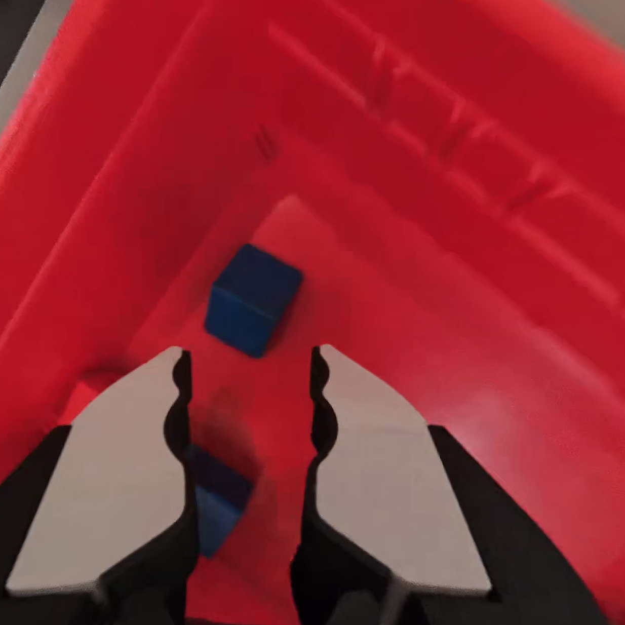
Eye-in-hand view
(1) Let me know the depth of pixel 482,143. (Unit: inches)
Solution: about 4.6 inches
(2) How much more depth does pixel 621,529 have than pixel 200,9? (Unit: inches)
Solution: about 2.6 inches
(3) Estimate, in the real 3D scene, the distance from pixel 88,303 to pixel 234,146. (Unit: inches)
Solution: about 3.2 inches
(4) Which is the far one, pixel 234,146 or pixel 623,271?
Solution: pixel 234,146
